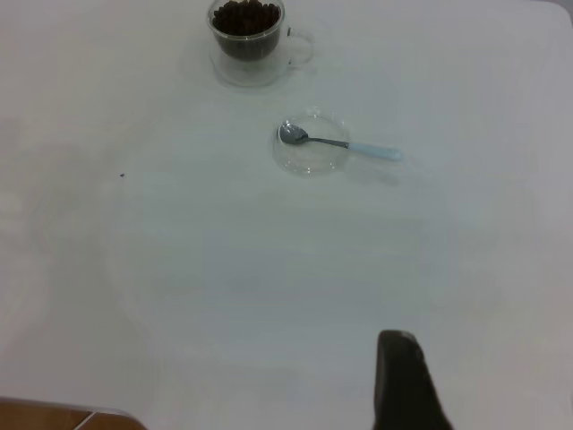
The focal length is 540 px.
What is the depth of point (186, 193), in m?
0.57
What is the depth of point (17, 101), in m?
0.64
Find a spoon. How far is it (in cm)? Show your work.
Position in the image: (291, 133)
Edges: (279, 131), (399, 161)
Size in pixels = √((399 − 279)² + (161 − 131)²) = 124 px
Actual size ≈ 13.5 cm
Depth = focal length × actual size ÷ size in pixels = 540 × 13.5 ÷ 124 = 58.8 cm
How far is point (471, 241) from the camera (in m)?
0.53
